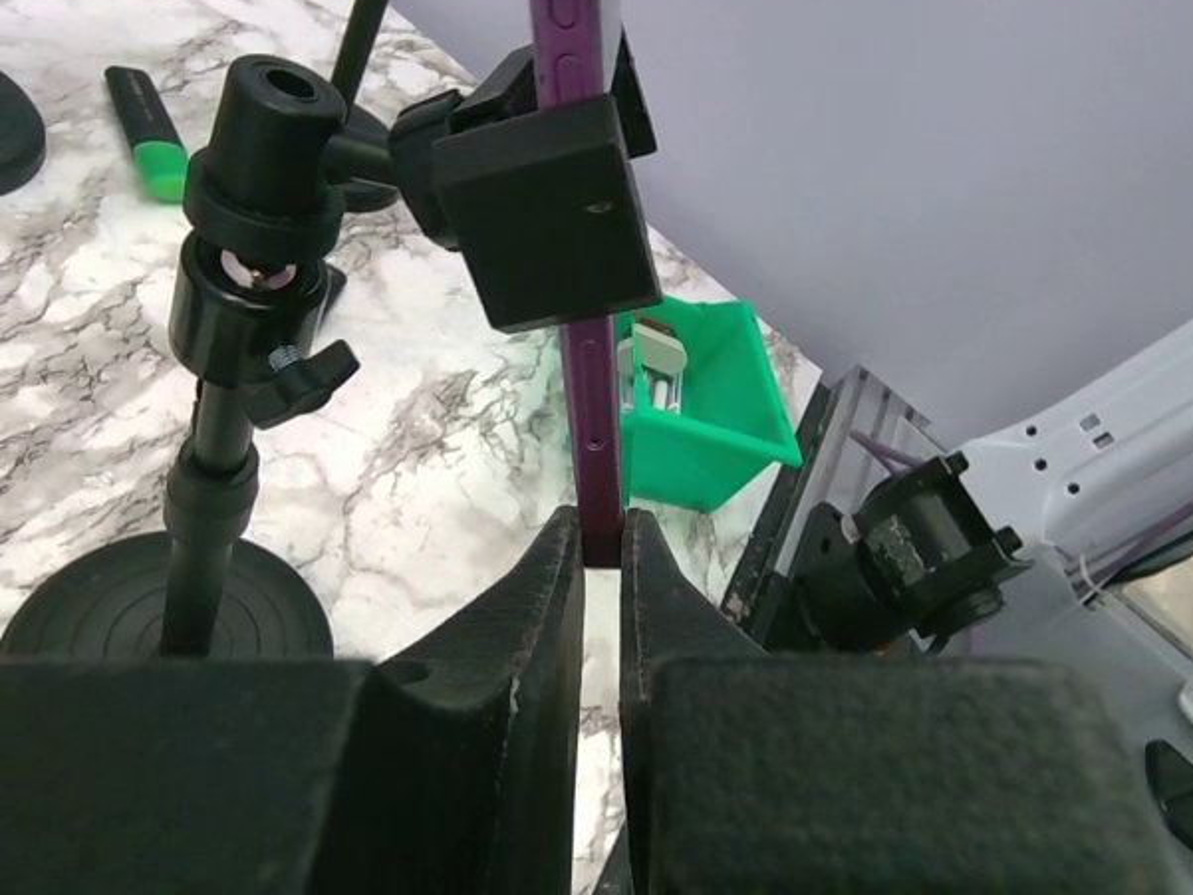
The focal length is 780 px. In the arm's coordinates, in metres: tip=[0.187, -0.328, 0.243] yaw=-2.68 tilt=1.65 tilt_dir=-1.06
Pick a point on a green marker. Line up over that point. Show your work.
Green marker: at (151, 135)
Where the gripper would land: (314, 851)
Error right in the image ~ -0.196 m
Error up in the image ~ 0.332 m
Image right, in the arm's axes = (cos(yaw), sin(yaw)) = (cos(-2.68), sin(-2.68)) = (-0.895, -0.445)
Image up, in the arm's axes = (-sin(yaw), cos(yaw)) = (0.445, -0.895)
Move = error right * image right + error up * image up = -0.196 * (-0.895, -0.445) + 0.332 * (0.445, -0.895) = (0.323, -0.210) m
New position = tip + move = (0.187, -0.328) + (0.323, -0.210) = (0.510, -0.538) m
Length of the move = sqrt(0.323**2 + (-0.210)**2) = 0.385 m
Lined up to begin with (within 0.02 m)? 0.385 >= 0.02, so no
